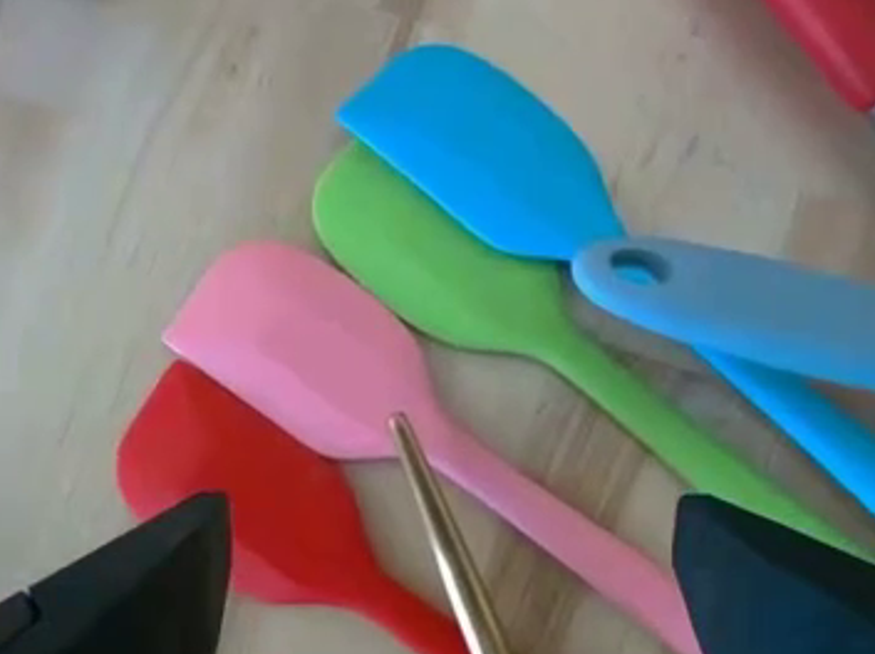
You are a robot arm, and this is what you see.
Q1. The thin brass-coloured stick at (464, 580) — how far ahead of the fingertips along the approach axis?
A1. 5.6 centimetres.

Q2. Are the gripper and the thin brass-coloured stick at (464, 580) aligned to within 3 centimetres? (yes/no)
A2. No.

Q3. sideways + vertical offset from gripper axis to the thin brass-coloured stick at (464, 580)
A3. Right 0.8 centimetres, down 4.6 centimetres.

